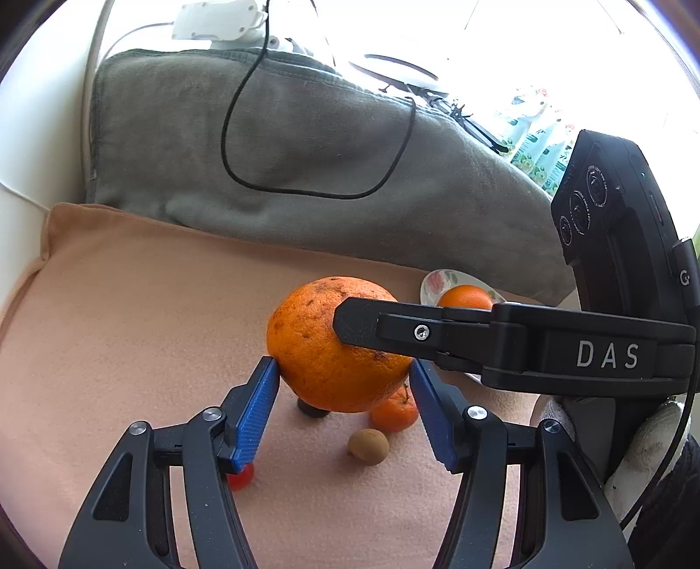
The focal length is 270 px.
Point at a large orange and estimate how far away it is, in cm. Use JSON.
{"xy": [331, 374], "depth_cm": 10.6}
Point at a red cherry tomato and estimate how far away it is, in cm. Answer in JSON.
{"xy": [239, 481], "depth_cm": 11.3}
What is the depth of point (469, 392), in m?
0.238
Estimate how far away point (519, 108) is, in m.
0.344
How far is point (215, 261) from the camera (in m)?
0.243
